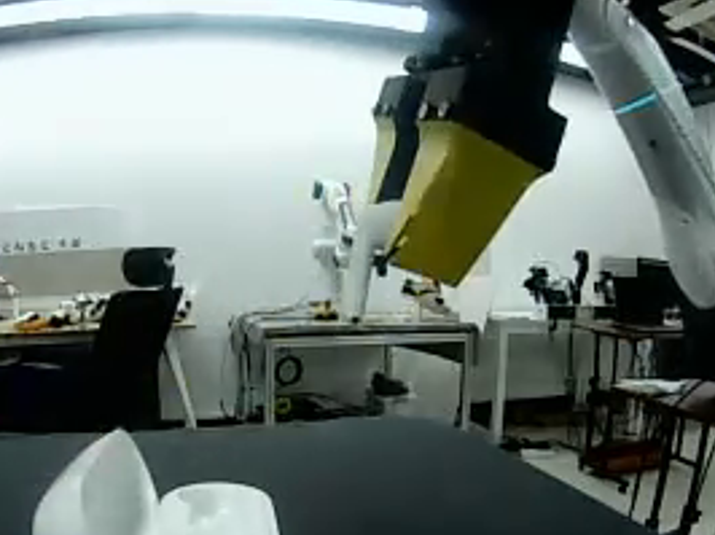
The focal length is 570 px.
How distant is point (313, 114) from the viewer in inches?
128.24

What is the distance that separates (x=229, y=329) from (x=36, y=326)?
1.071 meters

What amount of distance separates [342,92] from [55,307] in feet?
6.761

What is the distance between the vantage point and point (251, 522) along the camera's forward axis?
10.5 cm

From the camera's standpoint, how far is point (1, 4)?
2.305 metres

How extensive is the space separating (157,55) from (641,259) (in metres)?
3.509

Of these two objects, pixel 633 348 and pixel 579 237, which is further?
pixel 579 237

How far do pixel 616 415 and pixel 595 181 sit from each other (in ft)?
5.276

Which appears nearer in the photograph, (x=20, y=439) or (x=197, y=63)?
(x=20, y=439)

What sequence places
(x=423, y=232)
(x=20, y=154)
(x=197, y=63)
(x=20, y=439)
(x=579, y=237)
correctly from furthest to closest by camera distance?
(x=579, y=237) > (x=197, y=63) > (x=20, y=154) > (x=20, y=439) > (x=423, y=232)

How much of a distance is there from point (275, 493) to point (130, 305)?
1.674 m

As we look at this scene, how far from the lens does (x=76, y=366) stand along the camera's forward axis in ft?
6.364

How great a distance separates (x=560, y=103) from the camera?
12.409 ft

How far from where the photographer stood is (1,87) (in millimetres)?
2734

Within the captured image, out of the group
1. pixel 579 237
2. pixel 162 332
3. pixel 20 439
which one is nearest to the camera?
pixel 20 439

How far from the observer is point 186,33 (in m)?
3.090

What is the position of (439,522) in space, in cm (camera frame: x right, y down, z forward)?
(7.3, 20.0, 42.3)

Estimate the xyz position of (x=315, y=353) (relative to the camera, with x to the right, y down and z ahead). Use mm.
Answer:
(-231, 479, 3142)

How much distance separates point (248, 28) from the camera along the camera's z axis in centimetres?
320.2

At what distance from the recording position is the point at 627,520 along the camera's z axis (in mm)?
415

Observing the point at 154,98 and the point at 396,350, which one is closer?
the point at 154,98

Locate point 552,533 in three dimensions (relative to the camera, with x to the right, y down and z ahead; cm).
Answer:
(16.6, 20.0, 40.0)

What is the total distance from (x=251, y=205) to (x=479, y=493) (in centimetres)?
276.6
